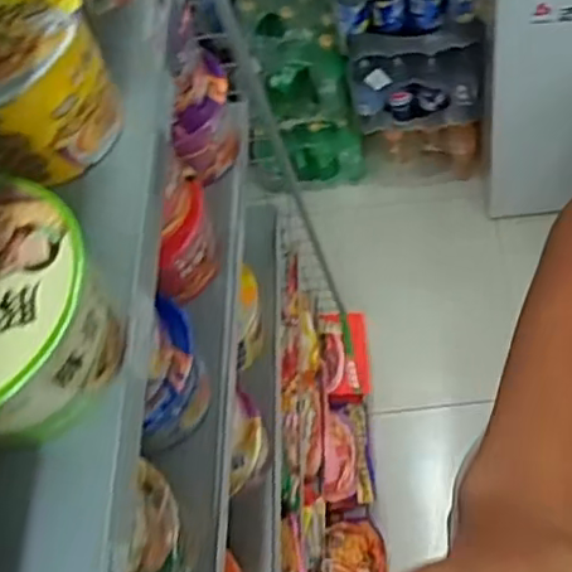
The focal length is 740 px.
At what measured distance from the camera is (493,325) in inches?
73.48

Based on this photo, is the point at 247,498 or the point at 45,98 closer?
the point at 45,98

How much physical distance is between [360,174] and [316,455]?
83.0 cm

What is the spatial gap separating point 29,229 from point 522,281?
1551mm

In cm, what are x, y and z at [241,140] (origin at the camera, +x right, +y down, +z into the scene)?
(-4.8, -16.9, 85.7)

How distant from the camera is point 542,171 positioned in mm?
1529

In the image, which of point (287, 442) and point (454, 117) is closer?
point (287, 442)

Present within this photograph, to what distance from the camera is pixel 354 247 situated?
1.841 m

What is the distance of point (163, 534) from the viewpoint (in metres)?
0.592

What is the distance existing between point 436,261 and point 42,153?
1448 millimetres

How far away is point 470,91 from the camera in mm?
1446

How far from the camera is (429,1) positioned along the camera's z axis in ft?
4.054

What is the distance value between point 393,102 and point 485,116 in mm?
207

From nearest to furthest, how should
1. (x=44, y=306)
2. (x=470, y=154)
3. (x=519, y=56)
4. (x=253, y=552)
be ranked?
(x=44, y=306) → (x=253, y=552) → (x=519, y=56) → (x=470, y=154)

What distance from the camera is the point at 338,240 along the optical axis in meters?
1.834

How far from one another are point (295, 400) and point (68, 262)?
763 millimetres

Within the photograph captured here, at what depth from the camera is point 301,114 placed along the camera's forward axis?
5.597 feet

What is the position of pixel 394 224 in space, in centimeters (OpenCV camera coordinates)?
(27.9, -15.6, 184.2)

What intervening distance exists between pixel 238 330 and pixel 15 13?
1.642 ft

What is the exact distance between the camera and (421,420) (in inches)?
61.75

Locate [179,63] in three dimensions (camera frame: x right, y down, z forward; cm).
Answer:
(-9.5, -20.6, 68.8)

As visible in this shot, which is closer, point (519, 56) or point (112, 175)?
point (112, 175)

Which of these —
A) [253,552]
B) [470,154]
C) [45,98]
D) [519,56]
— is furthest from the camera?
[470,154]
